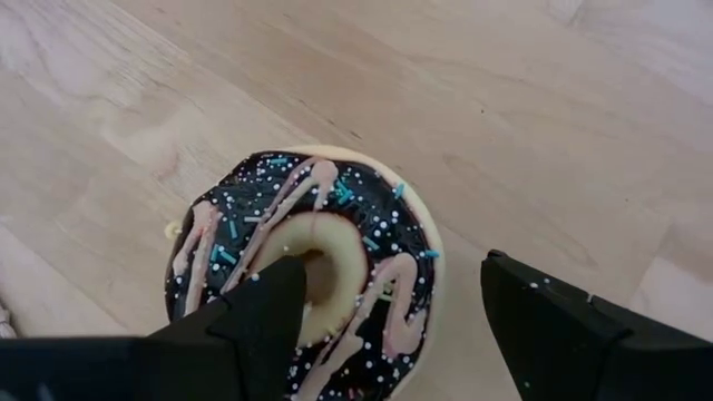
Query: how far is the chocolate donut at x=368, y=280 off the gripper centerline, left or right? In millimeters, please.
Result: 8 mm left.
